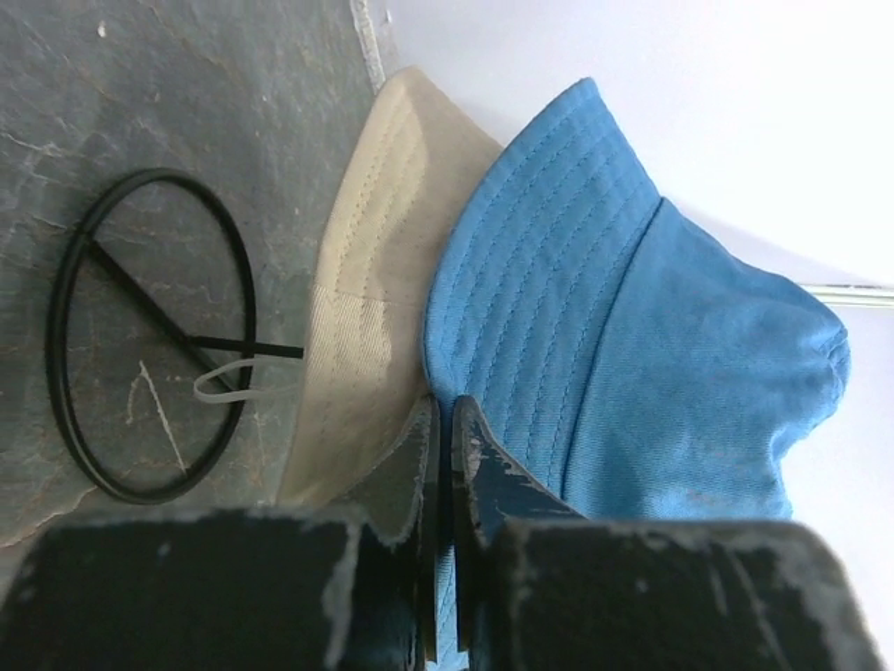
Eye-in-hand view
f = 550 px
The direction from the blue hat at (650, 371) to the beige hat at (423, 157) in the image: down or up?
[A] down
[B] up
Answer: [B] up
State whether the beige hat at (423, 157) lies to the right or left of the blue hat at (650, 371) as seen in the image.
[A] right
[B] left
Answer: [B] left
